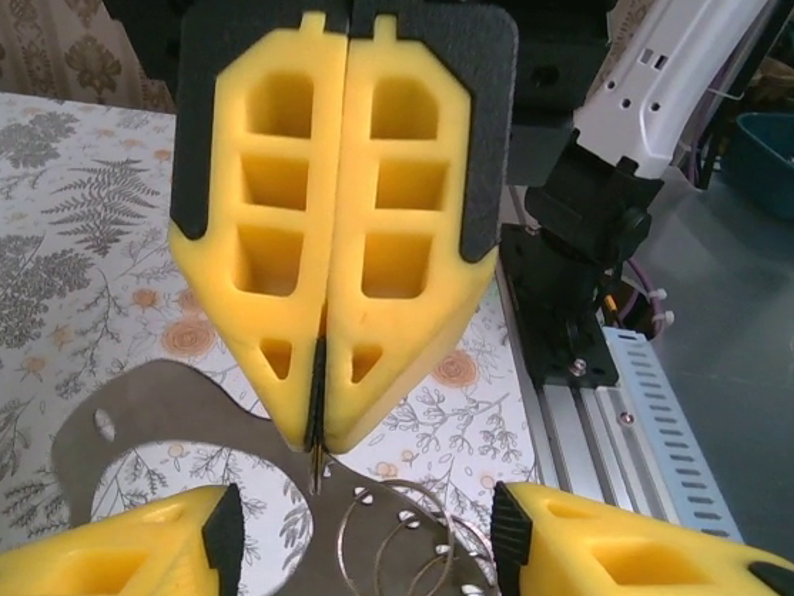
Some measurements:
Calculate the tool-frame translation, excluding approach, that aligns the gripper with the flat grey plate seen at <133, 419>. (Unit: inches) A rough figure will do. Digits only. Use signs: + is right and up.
-6, -6
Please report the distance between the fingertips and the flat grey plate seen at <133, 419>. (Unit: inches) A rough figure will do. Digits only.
12
